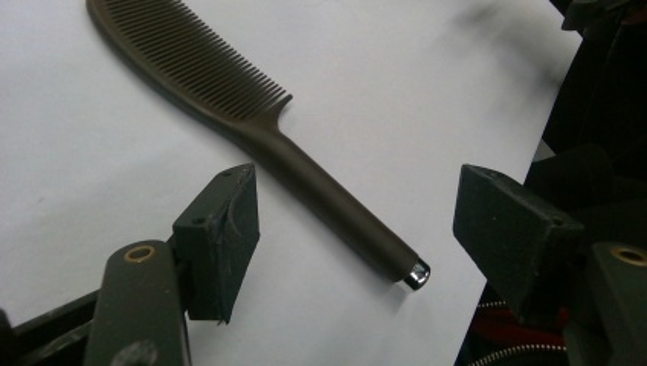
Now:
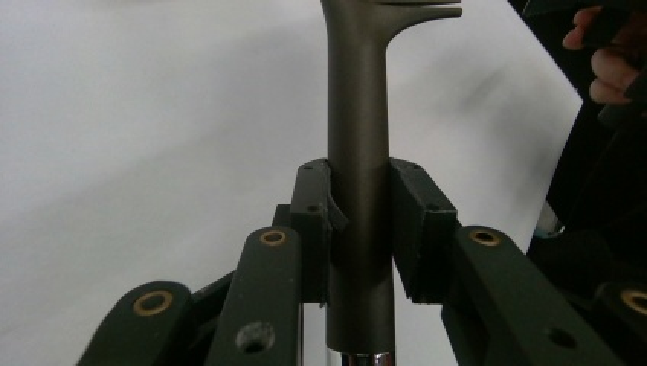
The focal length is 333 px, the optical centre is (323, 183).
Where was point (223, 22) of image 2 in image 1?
out of view
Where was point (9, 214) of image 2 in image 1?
[52, 117]
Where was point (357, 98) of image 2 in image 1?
moved
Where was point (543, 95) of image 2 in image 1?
[539, 31]
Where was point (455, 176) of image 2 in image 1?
[450, 101]
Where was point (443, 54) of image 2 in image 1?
out of view
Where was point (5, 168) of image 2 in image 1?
[44, 82]
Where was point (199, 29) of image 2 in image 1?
out of view
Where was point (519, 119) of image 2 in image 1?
[514, 53]
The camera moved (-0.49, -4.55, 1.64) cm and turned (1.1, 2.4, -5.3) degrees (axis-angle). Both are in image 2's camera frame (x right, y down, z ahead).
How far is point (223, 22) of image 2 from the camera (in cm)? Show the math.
Same point in image 1: out of view, so can't triangulate
Estimated depth ≈ 19.2 cm
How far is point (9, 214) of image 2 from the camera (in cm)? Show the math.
Same point in image 1: (52, 117)
Lens distortion: small
Without the rotation = (52, 117) rotated by (-1.1, -2.4, 5.3) degrees = (37, 95)
Disparity in y = 95 - 214 = -119 px
Pixels from centre = 95 - 183 = -88 px
Depth = (focal length · move down - pixels from centre · move ahead) / disparity = (333 · (-4.55) - (-88) · 1.64) / (-119) = (-1515.15 - (-144.32)) / (-119) = -1370.83 / (-119) = 11.5 cm
